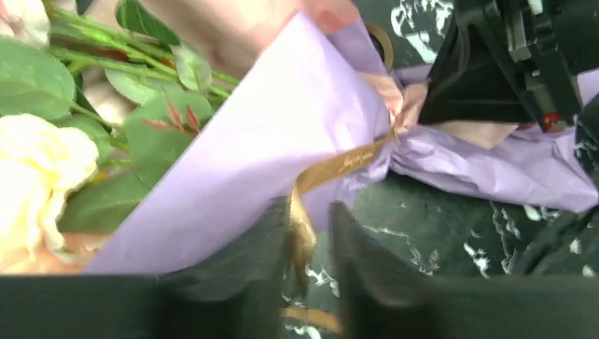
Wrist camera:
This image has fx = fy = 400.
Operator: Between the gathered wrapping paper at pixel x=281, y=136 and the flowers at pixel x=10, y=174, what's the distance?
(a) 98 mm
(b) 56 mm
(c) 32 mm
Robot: a
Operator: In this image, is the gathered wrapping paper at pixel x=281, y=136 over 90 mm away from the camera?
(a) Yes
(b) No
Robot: a
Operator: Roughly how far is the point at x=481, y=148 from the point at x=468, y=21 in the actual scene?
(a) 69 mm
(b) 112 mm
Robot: b
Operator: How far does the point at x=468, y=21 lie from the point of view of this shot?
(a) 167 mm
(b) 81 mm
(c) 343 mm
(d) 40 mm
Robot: a
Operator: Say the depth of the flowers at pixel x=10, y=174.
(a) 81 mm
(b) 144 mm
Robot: b
